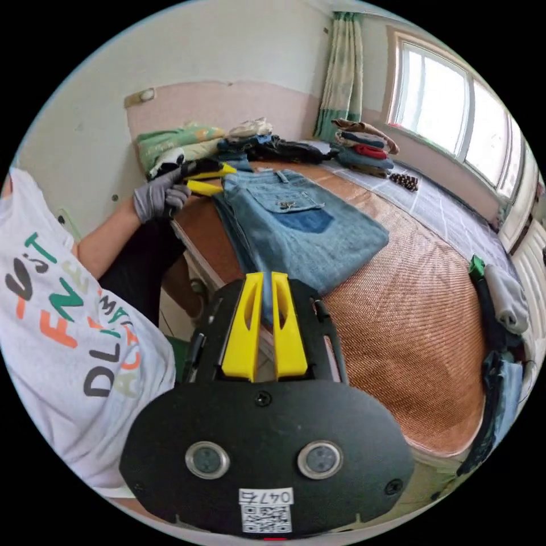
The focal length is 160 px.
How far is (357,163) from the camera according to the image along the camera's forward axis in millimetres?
983

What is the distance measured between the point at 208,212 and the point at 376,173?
137.2 centimetres

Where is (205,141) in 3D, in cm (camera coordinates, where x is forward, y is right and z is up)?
(97.6, -58.8, 116.3)

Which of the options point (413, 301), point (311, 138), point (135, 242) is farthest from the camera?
point (311, 138)

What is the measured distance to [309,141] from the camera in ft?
6.28

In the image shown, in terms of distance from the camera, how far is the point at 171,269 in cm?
75.6

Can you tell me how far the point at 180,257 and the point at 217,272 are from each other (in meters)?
0.51

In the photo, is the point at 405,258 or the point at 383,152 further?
the point at 383,152

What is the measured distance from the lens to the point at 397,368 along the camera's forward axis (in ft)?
0.90

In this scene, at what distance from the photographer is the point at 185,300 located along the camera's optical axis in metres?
0.93

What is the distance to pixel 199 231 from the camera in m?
0.51

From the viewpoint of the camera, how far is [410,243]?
1.783 ft

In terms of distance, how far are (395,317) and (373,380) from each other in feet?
0.59

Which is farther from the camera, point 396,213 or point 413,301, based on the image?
point 396,213

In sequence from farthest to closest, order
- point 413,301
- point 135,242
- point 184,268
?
1. point 184,268
2. point 135,242
3. point 413,301

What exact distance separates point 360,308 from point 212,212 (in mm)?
592

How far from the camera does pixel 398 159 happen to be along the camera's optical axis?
171.6 centimetres

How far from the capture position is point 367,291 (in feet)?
1.29

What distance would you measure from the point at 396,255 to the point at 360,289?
25.5cm

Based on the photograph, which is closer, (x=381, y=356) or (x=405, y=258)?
(x=381, y=356)

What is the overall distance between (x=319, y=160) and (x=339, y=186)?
42.0cm

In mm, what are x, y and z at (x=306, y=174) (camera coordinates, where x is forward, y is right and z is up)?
(853, 192, 646)

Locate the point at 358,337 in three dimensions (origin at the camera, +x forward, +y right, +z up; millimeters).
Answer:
(322, 188, -130)
